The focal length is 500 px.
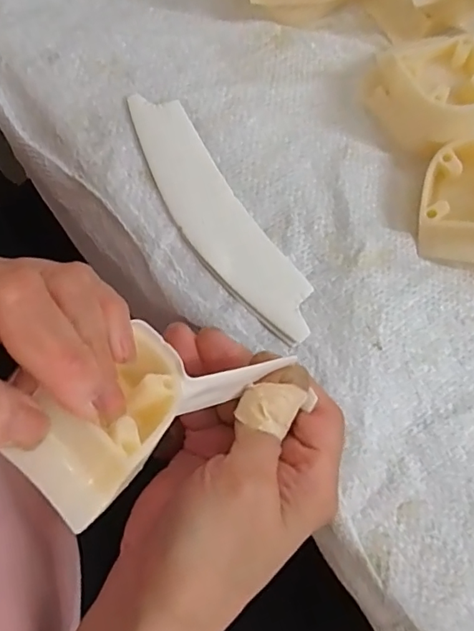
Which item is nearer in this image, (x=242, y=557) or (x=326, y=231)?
(x=242, y=557)

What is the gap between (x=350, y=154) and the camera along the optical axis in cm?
27.0

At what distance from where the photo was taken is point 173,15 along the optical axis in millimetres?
270

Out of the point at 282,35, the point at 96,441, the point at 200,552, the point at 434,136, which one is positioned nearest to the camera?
the point at 96,441

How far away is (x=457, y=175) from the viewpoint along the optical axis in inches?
10.13

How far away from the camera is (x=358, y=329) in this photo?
258 mm

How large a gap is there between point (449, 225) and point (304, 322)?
0.09m

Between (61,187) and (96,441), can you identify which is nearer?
(96,441)

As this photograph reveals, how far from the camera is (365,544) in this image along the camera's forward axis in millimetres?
256

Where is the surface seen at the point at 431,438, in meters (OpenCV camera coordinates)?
(0.094, 0.057, 0.259)

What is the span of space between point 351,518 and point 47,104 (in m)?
0.27

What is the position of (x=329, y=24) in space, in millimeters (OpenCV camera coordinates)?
(56, -176, 279)

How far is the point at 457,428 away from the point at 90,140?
242 millimetres

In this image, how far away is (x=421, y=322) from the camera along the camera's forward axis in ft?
0.86

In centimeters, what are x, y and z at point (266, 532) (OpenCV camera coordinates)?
(1.0, 7.5, 19.2)

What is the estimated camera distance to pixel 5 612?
0.765 ft

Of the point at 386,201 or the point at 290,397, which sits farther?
the point at 386,201

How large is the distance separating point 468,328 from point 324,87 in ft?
0.51

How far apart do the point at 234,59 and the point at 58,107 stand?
10.5cm

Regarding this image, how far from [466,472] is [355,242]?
0.400ft

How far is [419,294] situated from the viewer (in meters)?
0.27

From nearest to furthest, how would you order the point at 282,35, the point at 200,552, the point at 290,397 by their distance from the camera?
1. the point at 200,552
2. the point at 290,397
3. the point at 282,35

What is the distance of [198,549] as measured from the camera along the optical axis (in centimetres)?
18.8
